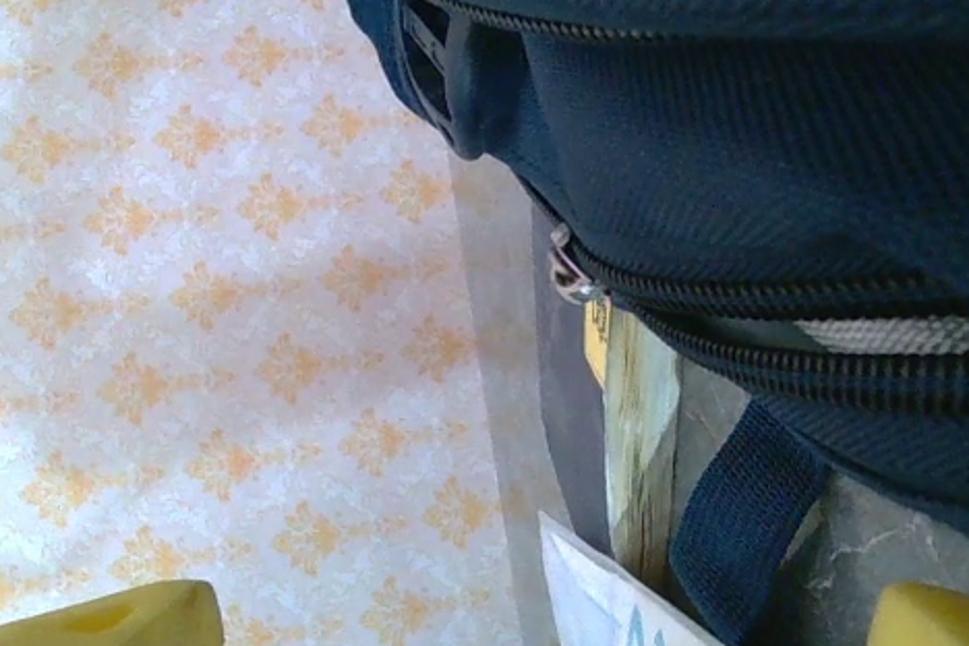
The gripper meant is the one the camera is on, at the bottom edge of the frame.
**Question:** What vertical correction in the tool frame aligns the tool tip with the navy-blue fabric backpack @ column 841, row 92? A rough figure will do.
**Answer:** 6 cm up

**Question:** Which way is the dark strap, left or right of the gripper jaws?
**Answer:** Right

**Question:** Distance of the navy-blue fabric backpack from the lens? A rough figure will do.
**Answer:** 6 cm

**Question:** How far forward must the end effector still travel before its fingertips come level with the dark strap? A rough figure will do.
**Answer:** 5 cm

**Question:** Is the navy-blue fabric backpack sitting left or right of the fingertips?
**Answer:** Right

